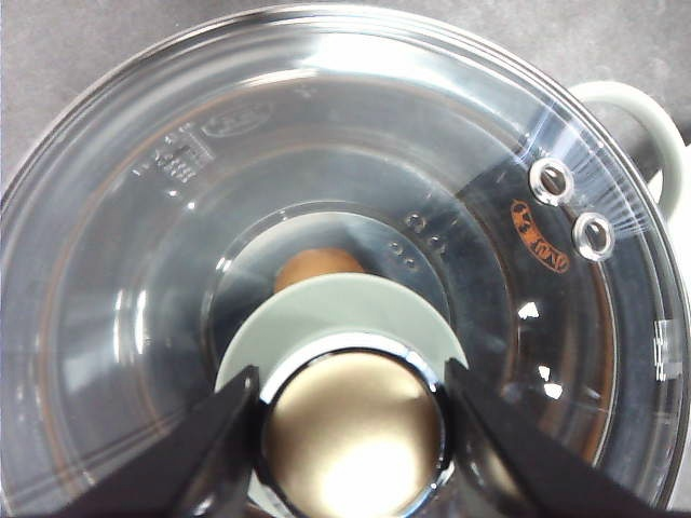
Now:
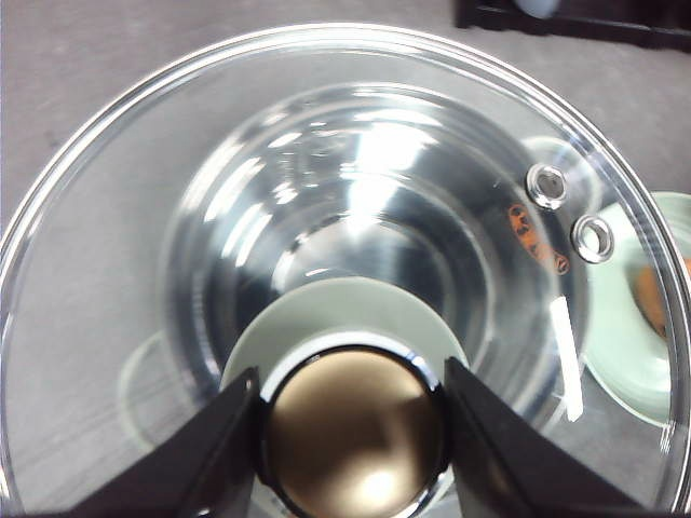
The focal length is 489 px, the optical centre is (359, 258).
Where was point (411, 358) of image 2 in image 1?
moved
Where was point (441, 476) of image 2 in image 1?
moved
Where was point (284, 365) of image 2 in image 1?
moved
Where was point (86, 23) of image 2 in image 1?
out of view
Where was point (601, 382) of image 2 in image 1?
hidden
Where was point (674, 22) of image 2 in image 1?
out of view
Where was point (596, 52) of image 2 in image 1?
out of view
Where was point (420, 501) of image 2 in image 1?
moved
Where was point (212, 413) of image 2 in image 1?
on the gripper
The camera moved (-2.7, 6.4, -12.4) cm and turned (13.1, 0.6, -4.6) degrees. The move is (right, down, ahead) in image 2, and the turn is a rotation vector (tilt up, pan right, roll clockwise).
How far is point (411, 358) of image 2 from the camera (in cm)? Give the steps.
In image 1: it moved, so can't triangulate
Depth ≈ 11.2 cm
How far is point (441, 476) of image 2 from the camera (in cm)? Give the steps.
In image 1: it moved, so can't triangulate
Depth ≈ 10.9 cm
